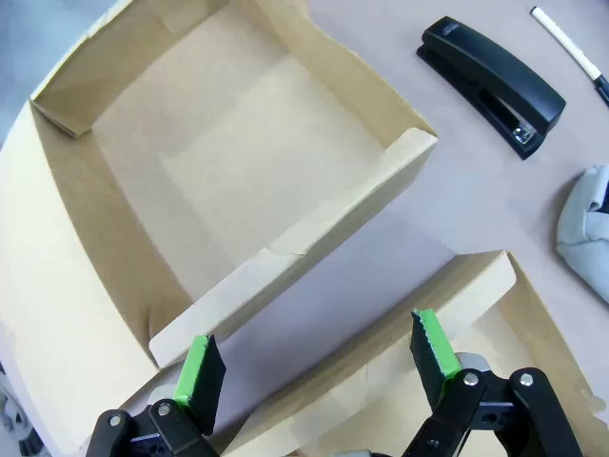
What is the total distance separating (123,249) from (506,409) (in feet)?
0.772

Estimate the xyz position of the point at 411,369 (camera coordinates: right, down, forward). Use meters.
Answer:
(0.050, 0.064, 0.148)

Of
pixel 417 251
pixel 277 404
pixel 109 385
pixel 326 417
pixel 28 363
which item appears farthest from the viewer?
pixel 28 363

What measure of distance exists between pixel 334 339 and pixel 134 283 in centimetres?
14.3

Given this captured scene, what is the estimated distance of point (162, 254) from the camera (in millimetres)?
258

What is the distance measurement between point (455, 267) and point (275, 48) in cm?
22.1

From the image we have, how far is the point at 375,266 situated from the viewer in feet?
0.786

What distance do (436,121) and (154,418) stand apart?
0.256 metres

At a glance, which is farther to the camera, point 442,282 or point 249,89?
point 249,89

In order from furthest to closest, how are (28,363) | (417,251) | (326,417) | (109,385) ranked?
1. (28,363)
2. (417,251)
3. (109,385)
4. (326,417)

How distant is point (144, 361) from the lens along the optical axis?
6.48 inches

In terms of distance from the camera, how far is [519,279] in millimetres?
167

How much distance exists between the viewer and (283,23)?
0.713ft

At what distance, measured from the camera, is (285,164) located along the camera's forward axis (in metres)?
0.251

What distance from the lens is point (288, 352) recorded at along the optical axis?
24.3 cm

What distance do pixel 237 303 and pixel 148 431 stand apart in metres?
0.078

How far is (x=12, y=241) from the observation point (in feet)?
0.668

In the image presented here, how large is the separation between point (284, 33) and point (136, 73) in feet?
0.477

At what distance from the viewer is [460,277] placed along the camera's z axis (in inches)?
6.87

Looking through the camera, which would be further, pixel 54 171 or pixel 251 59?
pixel 251 59

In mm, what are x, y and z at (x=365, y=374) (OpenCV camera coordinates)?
(28, 65, 149)

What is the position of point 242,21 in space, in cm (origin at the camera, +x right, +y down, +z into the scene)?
(-5.6, -19.1, 26.7)

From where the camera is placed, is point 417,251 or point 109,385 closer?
point 109,385
